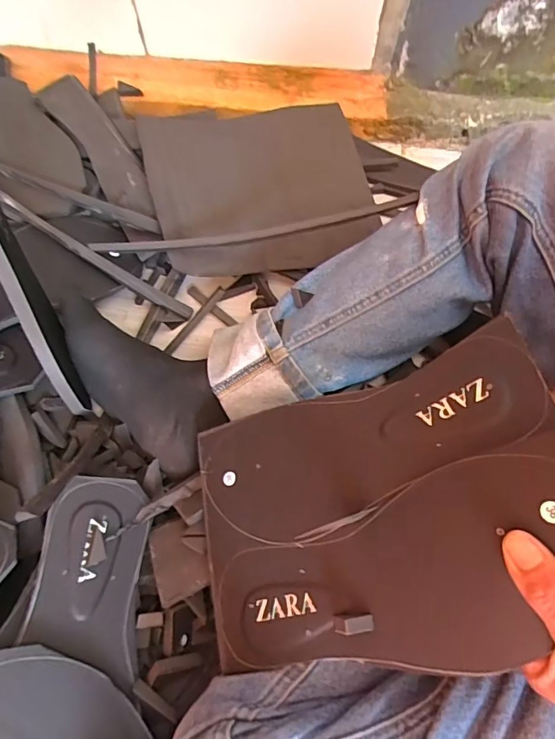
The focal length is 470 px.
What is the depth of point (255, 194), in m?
0.534
